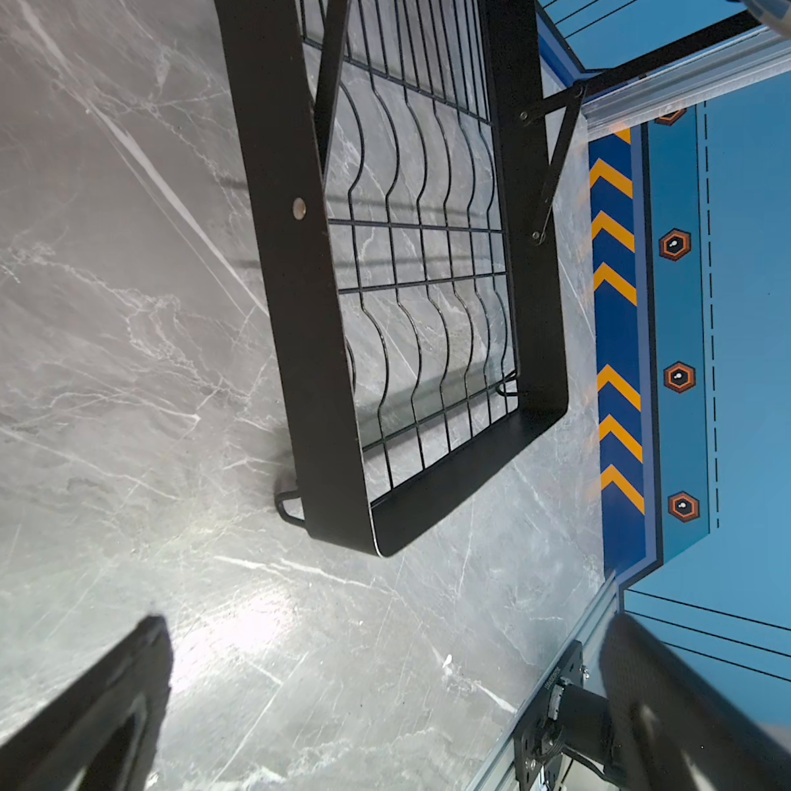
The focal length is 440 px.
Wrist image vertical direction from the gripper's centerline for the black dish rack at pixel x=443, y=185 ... up
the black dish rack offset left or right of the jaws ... right: 4.4 centimetres
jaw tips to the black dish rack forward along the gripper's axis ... 34.8 centimetres
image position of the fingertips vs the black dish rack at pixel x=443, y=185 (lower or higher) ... lower
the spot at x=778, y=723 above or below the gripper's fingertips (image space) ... below
